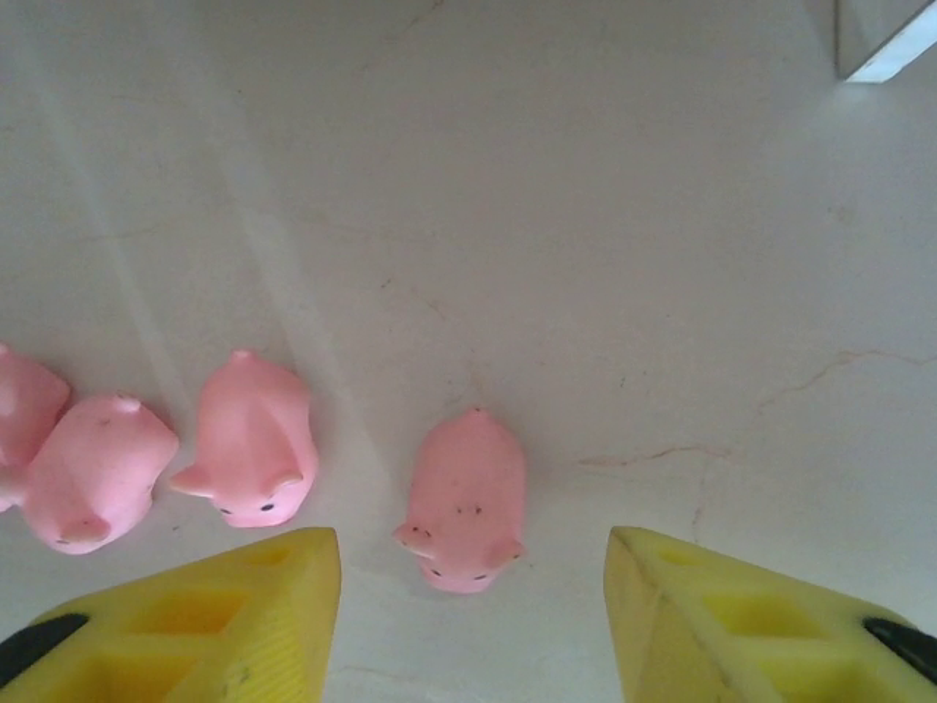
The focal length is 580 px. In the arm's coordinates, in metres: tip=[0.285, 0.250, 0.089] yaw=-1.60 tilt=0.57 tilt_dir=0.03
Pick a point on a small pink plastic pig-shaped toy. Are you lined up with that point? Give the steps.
Small pink plastic pig-shaped toy: at (463, 526)
Where the gripper would land: (480, 508)
Gap right in the picture: about -0.005 m
Gap up in the picture: about -0.004 m
Picture right, in the arm's axes = (cos(yaw), sin(yaw)) = (cos(-1.60), sin(-1.60)) = (-0.029, -1.000)
Picture up, in the arm's axes = (-sin(yaw), cos(yaw)) = (1.000, -0.029)
Move = gap right * picture right + gap up * picture up = -0.005 * (-0.029, -1.000) + (-0.004) * (1.000, -0.029) = (-0.004, 0.005) m
Goal = tip + move = (0.285, 0.250) + (-0.004, 0.005) = (0.281, 0.255) m
Distance to move = sqrt((-0.004)^2 + 0.005^2) = 0.006 m
Lined up (within 0.02 m)? 0.006 < 0.02, so yes
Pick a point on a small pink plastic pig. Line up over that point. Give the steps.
Small pink plastic pig: at (82, 497)
Where the gripper would land: (480, 508)
Gap right in the picture: about -0.104 m
Gap up in the picture: about 0.000 m
Picture right, in the arm's axes = (cos(yaw), sin(yaw)) = (cos(-1.60), sin(-1.60)) = (-0.029, -1.000)
Picture up, in the arm's axes = (-sin(yaw), cos(yaw)) = (1.000, -0.029)
Move = gap right * picture right + gap up * picture up = -0.104 * (-0.029, -1.000) + 0.000 * (1.000, -0.029) = (0.003, 0.104) m
Goal = tip + move = (0.285, 0.250) + (0.003, 0.104) = (0.288, 0.354) m
Distance to move = sqrt(0.003^2 + 0.104^2) = 0.104 m
Lined up to begin with (within 0.02 m)? 0.104 >= 0.02, so no
